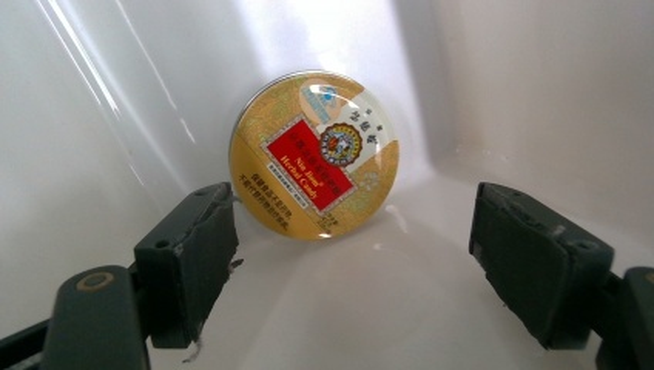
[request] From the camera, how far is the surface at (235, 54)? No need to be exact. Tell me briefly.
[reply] 5 in or so.
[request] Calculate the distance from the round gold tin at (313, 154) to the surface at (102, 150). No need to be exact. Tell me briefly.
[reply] Around 4 in, point to point.
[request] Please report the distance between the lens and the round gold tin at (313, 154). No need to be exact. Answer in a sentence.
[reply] The depth is 5 in.
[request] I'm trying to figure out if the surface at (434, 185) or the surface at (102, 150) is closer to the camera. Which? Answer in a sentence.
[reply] That would be the surface at (102, 150).
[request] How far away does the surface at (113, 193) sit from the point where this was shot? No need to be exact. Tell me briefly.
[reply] Depth: 6 in.
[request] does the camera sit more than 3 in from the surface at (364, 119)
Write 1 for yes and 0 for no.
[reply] 1
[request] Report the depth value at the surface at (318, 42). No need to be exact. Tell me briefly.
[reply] 6 in from the camera.
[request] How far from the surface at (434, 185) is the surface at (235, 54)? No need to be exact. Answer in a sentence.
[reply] I'd say 4 in.
